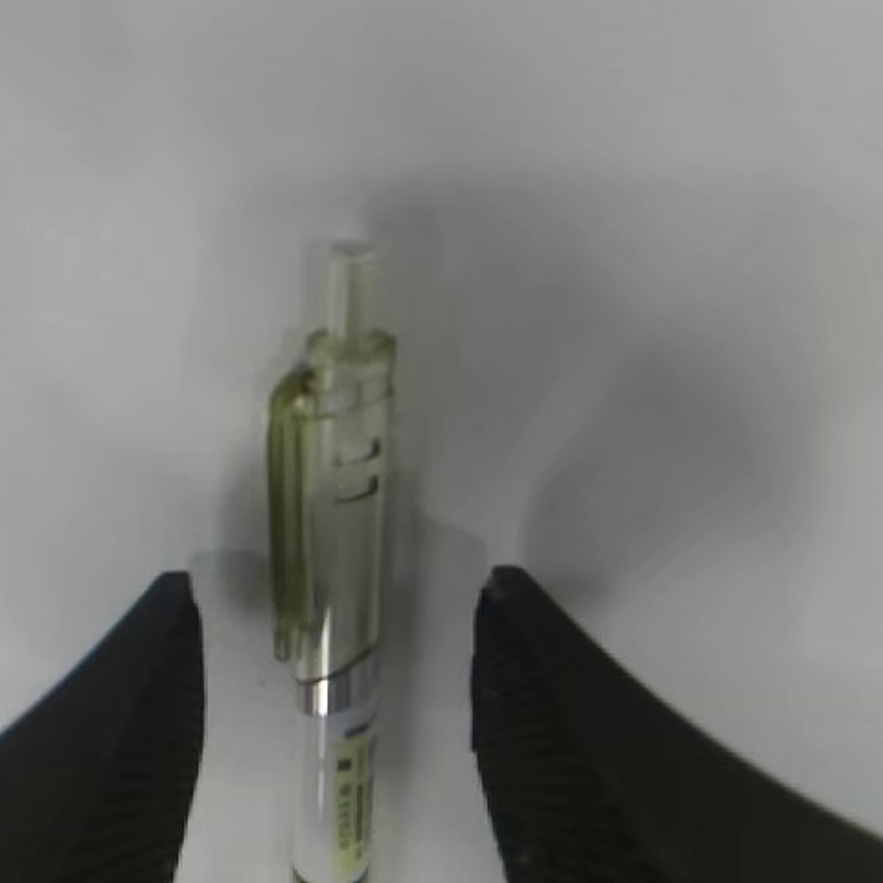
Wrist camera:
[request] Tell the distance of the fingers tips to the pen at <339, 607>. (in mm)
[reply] ~6mm
